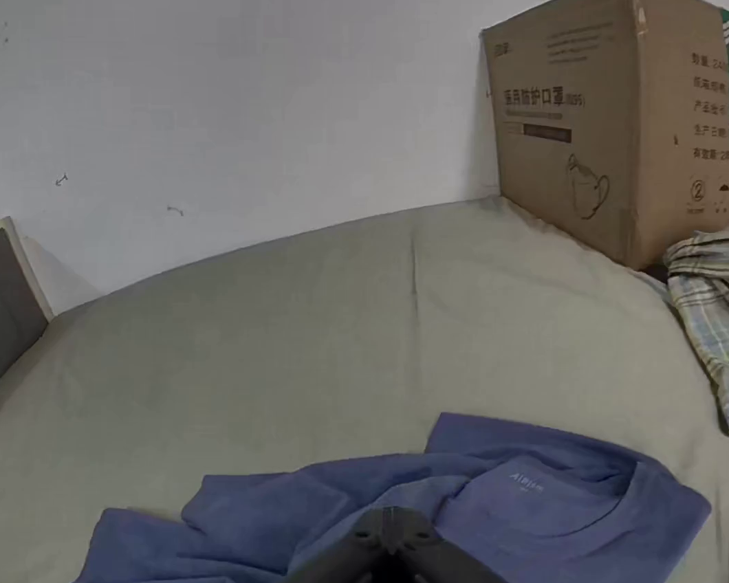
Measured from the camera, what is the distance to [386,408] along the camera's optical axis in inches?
15.09

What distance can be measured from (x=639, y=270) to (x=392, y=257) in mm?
459

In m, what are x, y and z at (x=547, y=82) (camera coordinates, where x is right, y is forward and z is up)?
(0.367, 0.695, 0.454)

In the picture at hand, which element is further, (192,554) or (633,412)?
(633,412)

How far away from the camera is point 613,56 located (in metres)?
0.468

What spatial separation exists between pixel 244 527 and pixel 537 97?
0.920 metres

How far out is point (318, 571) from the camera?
2.69 inches

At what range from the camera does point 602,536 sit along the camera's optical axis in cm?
18.9

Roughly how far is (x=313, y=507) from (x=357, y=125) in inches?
37.36

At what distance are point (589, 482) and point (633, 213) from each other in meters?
0.486

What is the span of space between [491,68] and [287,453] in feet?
3.456

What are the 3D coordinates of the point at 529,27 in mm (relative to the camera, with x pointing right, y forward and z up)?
(338, 687, 590)

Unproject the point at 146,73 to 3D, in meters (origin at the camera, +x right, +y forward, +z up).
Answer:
(-0.586, 0.860, 0.604)

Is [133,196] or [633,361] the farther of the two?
[133,196]

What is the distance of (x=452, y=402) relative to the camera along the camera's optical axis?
37.0 cm

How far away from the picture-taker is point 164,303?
82.7cm

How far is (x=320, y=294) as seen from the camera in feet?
2.190

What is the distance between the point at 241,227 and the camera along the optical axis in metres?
1.065

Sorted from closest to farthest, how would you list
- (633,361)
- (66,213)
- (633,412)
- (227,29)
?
(633,412) < (633,361) < (227,29) < (66,213)

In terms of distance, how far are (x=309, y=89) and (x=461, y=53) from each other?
0.418 meters

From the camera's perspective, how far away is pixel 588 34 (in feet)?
1.676

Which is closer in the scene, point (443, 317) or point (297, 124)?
point (443, 317)

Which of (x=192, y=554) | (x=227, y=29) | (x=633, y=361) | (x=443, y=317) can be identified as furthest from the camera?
(x=227, y=29)
